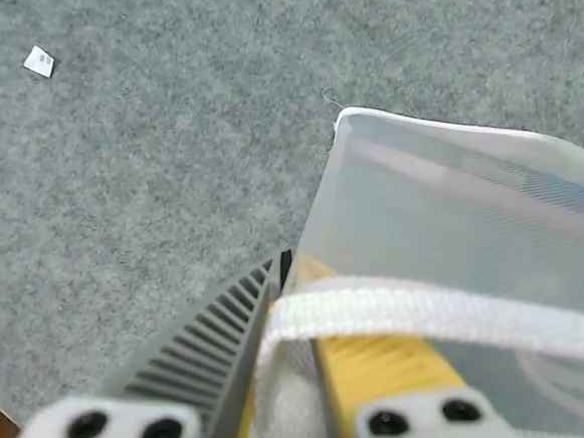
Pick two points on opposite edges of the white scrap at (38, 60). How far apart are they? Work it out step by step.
Actual size: about 1.5 cm
Edge pixels: (28, 54), (53, 69)
Apparent size = sqrt((53 - 28)^2 + (69 - 54)^2) = 29 px
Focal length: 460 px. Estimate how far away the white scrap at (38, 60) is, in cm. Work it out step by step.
Distance from the camera = focal length * actual size / apparent size = 460 * 1.5 / 29 = 23.8 cm
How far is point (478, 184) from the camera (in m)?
0.20
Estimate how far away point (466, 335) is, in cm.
6.9
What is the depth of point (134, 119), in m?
0.25
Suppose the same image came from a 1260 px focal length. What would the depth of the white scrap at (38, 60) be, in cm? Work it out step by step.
Distance from the camera = focal length * actual size / apparent size = 1260 * 1.5 / 29 = 65.2 cm
